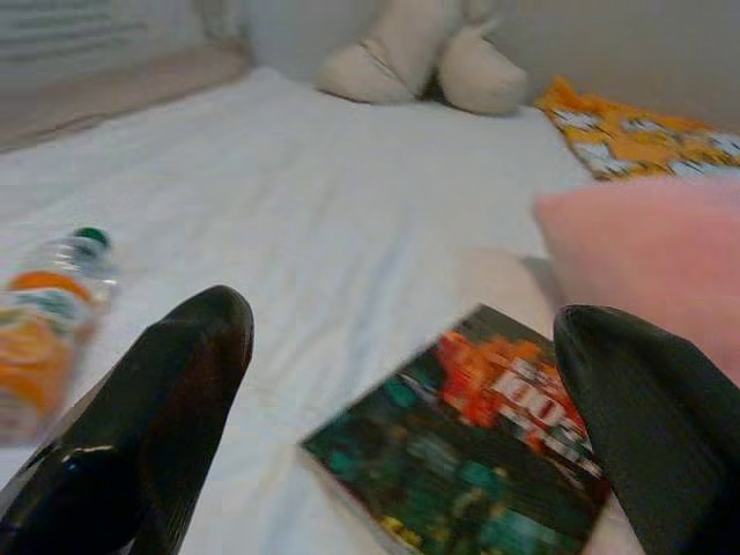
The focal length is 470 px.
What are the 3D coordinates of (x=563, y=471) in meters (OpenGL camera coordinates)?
(0.107, -0.112, -0.266)

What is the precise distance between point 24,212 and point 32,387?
284mm

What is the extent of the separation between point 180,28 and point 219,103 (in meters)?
0.223

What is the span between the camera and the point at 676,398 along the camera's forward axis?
0.215ft

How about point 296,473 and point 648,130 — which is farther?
point 648,130

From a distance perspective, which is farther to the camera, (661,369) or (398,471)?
(398,471)

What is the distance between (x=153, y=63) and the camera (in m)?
0.871

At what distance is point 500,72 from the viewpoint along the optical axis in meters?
0.980

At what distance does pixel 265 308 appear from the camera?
0.372m

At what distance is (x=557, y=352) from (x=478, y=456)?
0.611ft

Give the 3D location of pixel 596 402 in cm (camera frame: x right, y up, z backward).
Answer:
(4.1, -2.4, -8.7)

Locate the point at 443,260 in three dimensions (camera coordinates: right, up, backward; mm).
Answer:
(69, 13, -467)

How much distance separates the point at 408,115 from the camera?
0.913 meters

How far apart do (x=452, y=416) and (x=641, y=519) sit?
0.220 m

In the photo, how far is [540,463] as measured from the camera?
0.880 feet

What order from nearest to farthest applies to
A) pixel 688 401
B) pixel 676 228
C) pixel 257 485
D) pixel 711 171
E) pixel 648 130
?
pixel 688 401
pixel 257 485
pixel 676 228
pixel 711 171
pixel 648 130

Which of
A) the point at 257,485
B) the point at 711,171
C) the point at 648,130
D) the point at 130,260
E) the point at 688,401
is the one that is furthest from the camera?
the point at 648,130

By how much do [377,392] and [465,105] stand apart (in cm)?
85.9

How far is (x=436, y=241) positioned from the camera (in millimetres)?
499

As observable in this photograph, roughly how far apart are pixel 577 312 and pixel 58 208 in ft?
1.705

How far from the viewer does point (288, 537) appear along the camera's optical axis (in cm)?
23.0

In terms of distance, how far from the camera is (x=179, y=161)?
59.9 cm

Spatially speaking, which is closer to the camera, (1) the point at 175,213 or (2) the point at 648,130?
(1) the point at 175,213
